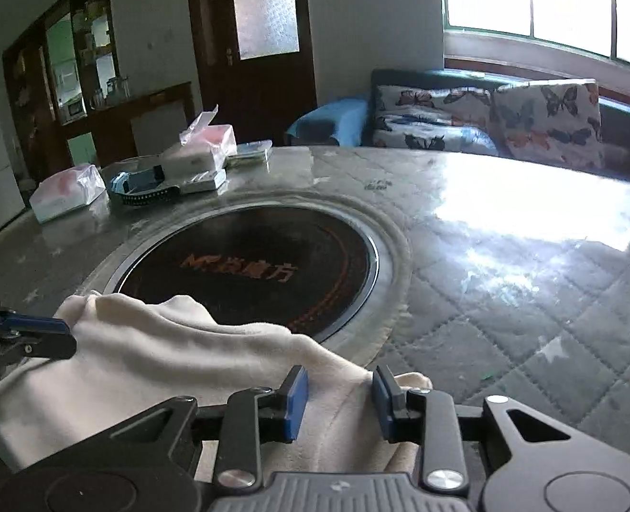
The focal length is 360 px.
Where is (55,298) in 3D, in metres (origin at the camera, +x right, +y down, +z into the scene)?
(-0.272, 0.035, 0.297)

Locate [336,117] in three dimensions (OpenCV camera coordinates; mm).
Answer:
(80, -575, 1399)

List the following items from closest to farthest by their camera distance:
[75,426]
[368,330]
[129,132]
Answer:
[75,426]
[368,330]
[129,132]

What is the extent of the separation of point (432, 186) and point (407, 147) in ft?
4.208

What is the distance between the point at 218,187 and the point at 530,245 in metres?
0.386

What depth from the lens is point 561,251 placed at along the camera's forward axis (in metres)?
0.269

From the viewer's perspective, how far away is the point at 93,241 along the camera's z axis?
39.5 cm

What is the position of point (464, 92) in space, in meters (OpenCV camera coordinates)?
(0.762, -0.882, 1.619)

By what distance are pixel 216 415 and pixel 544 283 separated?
25.4 centimetres

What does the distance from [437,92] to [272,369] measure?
1.891 metres

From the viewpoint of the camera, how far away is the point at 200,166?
492 mm

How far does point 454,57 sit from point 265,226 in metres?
2.333

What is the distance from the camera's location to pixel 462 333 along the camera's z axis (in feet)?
0.675

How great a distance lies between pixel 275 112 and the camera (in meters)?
2.417

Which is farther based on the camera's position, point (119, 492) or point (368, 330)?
point (368, 330)

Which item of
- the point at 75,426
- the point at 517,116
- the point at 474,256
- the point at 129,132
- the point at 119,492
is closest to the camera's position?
the point at 119,492

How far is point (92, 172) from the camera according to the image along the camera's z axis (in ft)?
1.759

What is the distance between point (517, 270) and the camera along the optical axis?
0.828ft

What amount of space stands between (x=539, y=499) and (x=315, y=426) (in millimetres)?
104

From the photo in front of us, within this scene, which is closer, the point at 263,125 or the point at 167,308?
the point at 167,308

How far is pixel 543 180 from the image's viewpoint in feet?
1.342

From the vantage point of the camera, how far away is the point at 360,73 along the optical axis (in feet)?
6.321

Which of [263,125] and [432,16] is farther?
[263,125]
